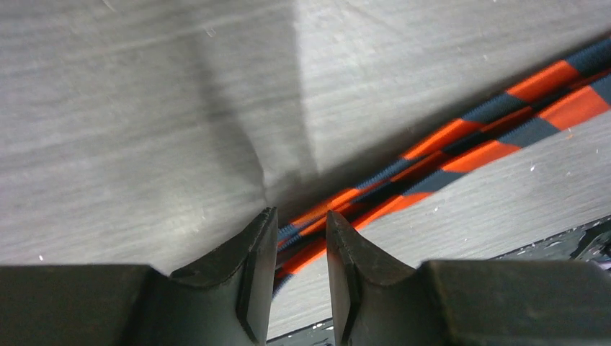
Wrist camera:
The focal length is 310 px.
Operator: Which is the more faraway one, the spot at column 320, row 109 or the spot at column 566, row 160?
Options: the spot at column 566, row 160 | the spot at column 320, row 109
Robot: the spot at column 566, row 160
Operator: Which of the spot at column 481, row 188 and the spot at column 479, row 125 is the camera farther from?
Options: the spot at column 479, row 125 | the spot at column 481, row 188
Robot: the spot at column 481, row 188
Operator: Check if the spot at column 418, row 28 is closer to camera than the spot at column 319, row 278.
Options: Yes | No
Robot: Yes
Operator: Tell me the distance between the camera and the spot at column 499, row 189.
Options: 81 cm | 153 cm | 23 cm | 43 cm
Robot: 23 cm
Operator: How far is the spot at column 481, row 188 located from the spot at column 319, row 278?
Options: 25 cm | 13 cm
Robot: 13 cm
